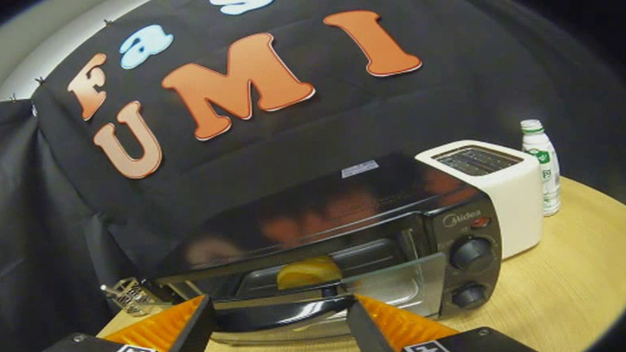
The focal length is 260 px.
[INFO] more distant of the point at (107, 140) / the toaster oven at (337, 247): The point at (107, 140).
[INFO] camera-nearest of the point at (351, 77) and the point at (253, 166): The point at (351, 77).
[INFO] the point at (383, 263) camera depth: 29.6 centimeters.
